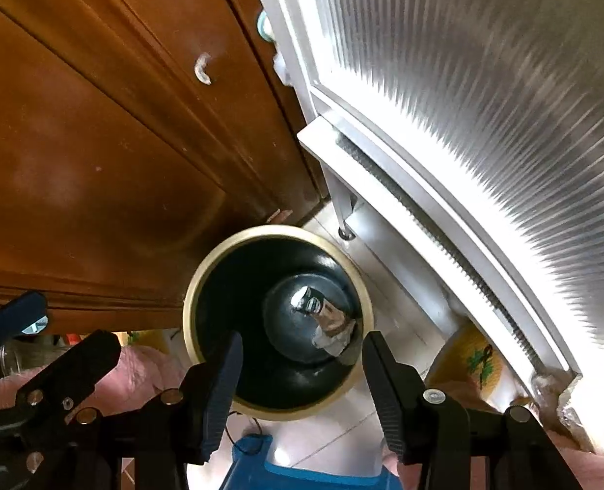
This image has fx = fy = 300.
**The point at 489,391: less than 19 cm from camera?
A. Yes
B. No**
B. No

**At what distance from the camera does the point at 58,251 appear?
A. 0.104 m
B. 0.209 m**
B. 0.209 m

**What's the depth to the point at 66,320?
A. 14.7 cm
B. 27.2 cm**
B. 27.2 cm

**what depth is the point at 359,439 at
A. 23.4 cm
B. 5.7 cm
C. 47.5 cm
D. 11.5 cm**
C. 47.5 cm

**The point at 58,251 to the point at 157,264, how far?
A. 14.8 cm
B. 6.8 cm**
A. 14.8 cm

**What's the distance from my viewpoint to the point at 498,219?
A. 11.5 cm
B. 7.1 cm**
A. 11.5 cm

